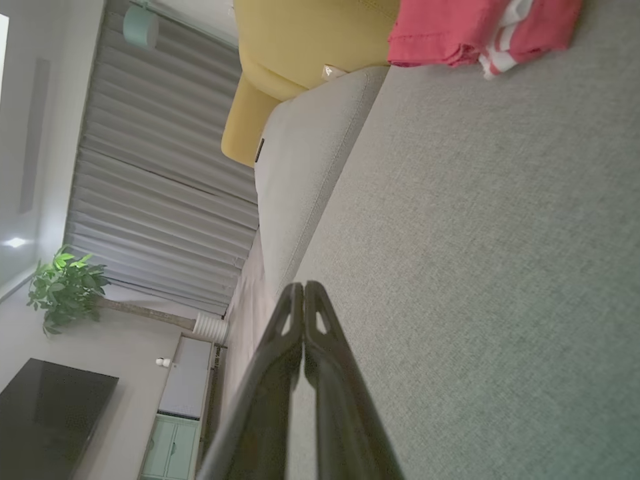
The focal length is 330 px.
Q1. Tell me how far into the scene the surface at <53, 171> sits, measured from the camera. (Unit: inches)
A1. approx. 132.4in

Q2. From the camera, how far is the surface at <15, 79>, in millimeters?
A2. approx. 2570mm

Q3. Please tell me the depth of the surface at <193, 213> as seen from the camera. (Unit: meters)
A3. approx. 3.845m

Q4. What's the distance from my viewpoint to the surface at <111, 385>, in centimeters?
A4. approx. 253.2cm

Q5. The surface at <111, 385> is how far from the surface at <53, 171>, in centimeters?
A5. approx. 241.1cm

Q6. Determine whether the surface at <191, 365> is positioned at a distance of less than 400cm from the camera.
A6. yes

